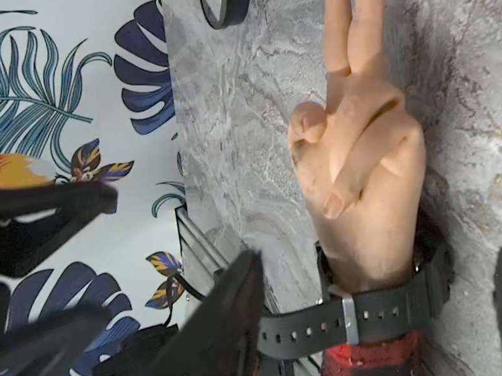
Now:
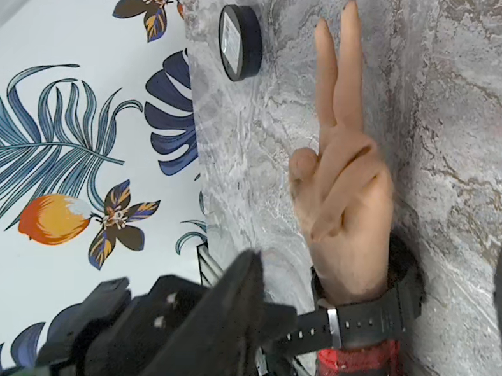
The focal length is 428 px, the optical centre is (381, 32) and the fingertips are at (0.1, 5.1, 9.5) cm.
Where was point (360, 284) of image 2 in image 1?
[382, 267]
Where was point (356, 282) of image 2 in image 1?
[377, 264]
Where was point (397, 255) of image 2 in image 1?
[421, 230]
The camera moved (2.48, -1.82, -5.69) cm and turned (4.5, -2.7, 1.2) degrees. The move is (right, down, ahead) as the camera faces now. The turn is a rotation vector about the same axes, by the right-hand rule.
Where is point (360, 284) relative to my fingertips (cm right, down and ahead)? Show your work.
In image 1: (382, 267)
Lens distortion: small
With the camera's turn undone = (382, 267) rotated by (-4.5, 2.7, -1.2) degrees = (408, 313)
Shift in x = 408 - 360 = 48 px
Pixels from centre = 408 - 381 = 27 px
Depth = (focal length * move right - pixels from centre * move ahead) / shift = (428 * 2.48 - 27 * (-5.69)) / 48 = (1061.44 - (-153.63)) / 48 = 1215.07 / 48 = 25.3 cm
Right of the camera: about -1.2 cm
Down from the camera: about 14.0 cm
From the fingertips = (right, down, depth) - fingertips = (-1.2, 14.0, 25.3) - (0.1, 5.1, 9.5) = (-1.3, 8.9, 15.8) cm
Between the fingers? no
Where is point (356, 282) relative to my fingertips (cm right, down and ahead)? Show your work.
In image 1: (377, 264)
Lens distortion: small
With the camera's turn undone = (377, 264) rotated by (-4.5, 2.7, -1.2) degrees = (403, 310)
Shift in x = 403 - 356 = 47 px
Pixels from centre = 403 - 381 = 22 px
Depth = (focal length * move right - pixels from centre * move ahead) / shift = (428 * 2.48 - 22 * (-5.69)) / 47 = (1061.44 - (-125.18)) / 47 = 1186.62 / 47 = 25.2 cm
Right of the camera: about -1.4 cm
Down from the camera: about 13.8 cm
From the fingertips = (right, down, depth) - fingertips = (-1.4, 13.8, 25.2) - (0.1, 5.1, 9.5) = (-1.5, 8.7, 15.7) cm
Between the fingers? no
